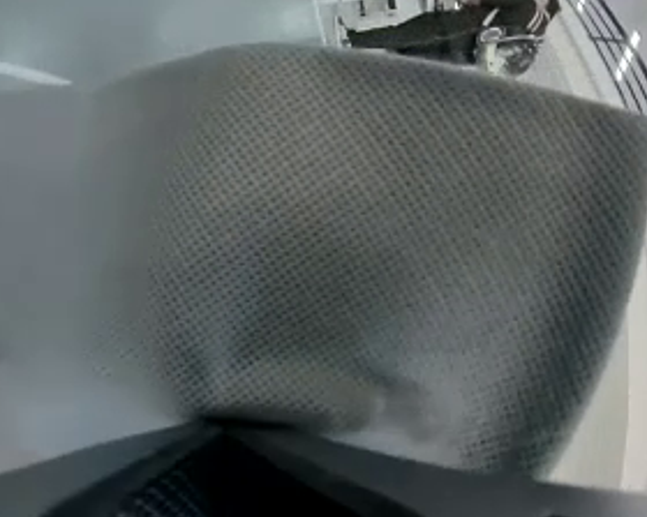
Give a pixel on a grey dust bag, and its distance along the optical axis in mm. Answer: <407, 252>, 95 millimetres
